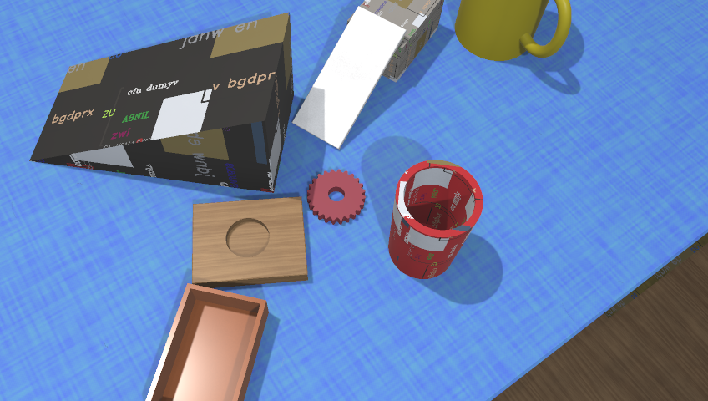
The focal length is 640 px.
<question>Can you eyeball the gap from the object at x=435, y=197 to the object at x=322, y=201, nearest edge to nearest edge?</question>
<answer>1 inch</answer>
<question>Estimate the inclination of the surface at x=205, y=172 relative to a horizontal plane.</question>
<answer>90 deg</answer>
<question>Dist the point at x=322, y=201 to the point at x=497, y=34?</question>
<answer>8 inches</answer>
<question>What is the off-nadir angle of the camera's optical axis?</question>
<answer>28 deg</answer>
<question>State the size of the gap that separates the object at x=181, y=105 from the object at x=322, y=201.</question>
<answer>1 inch</answer>
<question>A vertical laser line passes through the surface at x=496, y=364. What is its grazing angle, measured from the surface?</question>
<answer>90 deg</answer>
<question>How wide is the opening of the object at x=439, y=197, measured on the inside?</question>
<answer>2 inches</answer>
